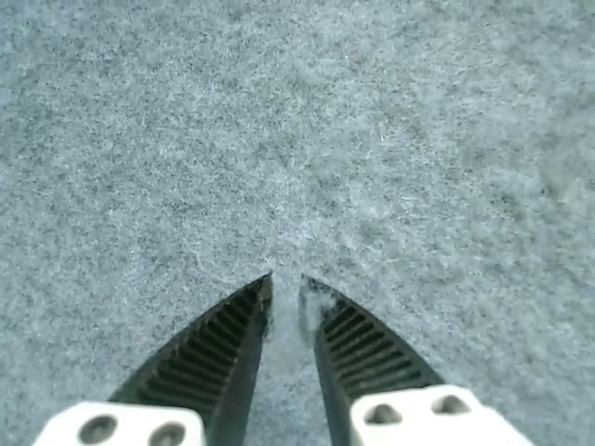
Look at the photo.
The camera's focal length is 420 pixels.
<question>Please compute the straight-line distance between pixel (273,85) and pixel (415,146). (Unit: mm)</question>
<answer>65mm</answer>
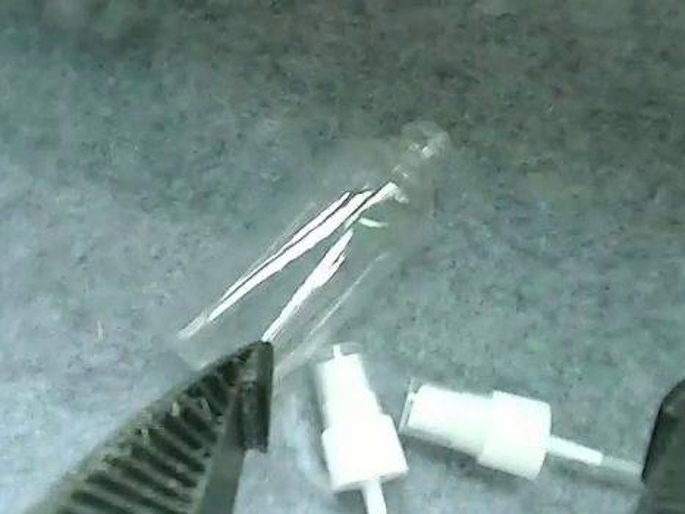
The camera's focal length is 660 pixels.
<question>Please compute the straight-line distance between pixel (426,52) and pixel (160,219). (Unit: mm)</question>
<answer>125mm</answer>
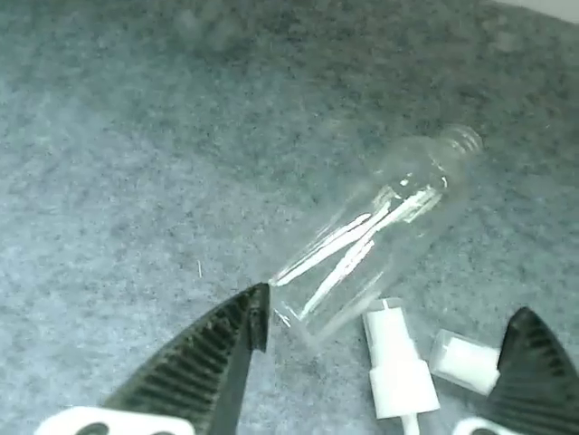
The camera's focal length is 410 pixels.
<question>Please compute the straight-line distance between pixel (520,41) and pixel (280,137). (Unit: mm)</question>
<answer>145mm</answer>
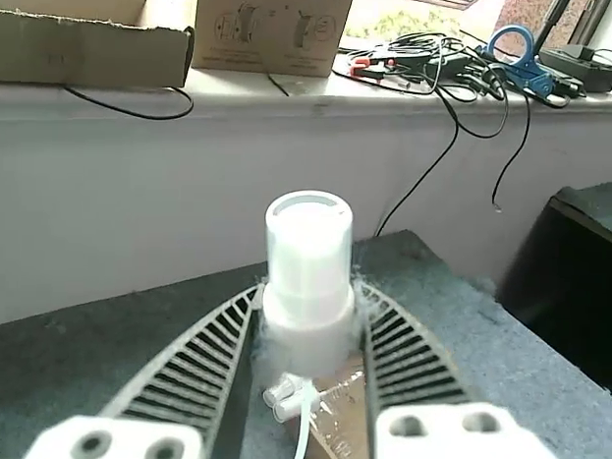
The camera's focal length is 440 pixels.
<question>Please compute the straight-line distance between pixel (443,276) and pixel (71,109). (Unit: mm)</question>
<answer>576mm</answer>
